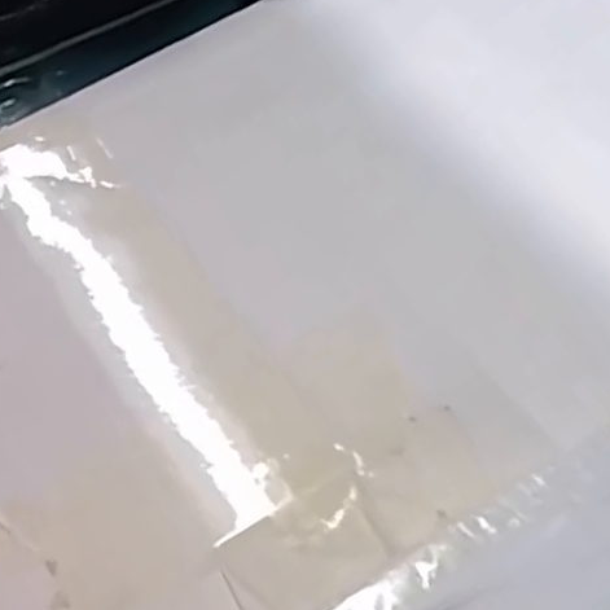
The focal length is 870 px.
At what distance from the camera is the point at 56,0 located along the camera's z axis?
34.4 centimetres

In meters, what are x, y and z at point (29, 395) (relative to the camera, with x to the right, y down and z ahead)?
(-0.100, 0.033, 0.309)

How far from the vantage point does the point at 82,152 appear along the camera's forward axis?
12.33 inches

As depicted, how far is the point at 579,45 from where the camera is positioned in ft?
1.114

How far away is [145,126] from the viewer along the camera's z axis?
1.059 ft

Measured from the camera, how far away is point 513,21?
1.138 feet

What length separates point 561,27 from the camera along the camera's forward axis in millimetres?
342

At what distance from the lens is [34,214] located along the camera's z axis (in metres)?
0.299

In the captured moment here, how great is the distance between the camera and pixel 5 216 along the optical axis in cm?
29.9

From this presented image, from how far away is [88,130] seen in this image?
1.045 feet

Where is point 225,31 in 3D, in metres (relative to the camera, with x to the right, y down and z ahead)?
(-0.033, -0.116, 0.356)
